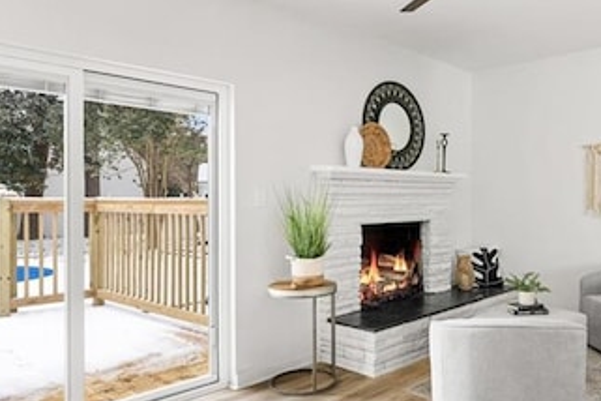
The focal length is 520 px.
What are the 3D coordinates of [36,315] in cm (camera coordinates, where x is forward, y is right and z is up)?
(305, -134, -61)

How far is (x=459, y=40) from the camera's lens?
4.35m

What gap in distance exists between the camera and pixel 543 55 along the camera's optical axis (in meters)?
4.64

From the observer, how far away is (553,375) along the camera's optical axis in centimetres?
197

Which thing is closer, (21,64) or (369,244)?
(21,64)

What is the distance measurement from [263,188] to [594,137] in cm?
305

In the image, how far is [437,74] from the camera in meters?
5.06

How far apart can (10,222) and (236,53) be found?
5.35ft

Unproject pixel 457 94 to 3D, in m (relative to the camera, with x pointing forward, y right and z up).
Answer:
(5.28, 1.69, 1.12)

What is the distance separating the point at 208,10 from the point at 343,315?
2354 mm

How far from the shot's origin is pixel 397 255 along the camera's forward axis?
4.75m

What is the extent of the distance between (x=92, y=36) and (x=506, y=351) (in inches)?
104

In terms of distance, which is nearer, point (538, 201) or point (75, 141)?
point (75, 141)

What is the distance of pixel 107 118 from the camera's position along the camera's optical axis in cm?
327

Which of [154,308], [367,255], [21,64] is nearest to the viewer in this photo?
[21,64]

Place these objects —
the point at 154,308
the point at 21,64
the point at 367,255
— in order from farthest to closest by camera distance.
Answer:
the point at 367,255 → the point at 154,308 → the point at 21,64

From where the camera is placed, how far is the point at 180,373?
3.58 meters

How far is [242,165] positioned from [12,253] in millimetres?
1339

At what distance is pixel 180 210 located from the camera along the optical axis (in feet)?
11.9

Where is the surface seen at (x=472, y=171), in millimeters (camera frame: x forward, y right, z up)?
(5400, 1905, 317)

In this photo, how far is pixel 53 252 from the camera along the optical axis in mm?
3081

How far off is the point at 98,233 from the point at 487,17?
304 centimetres
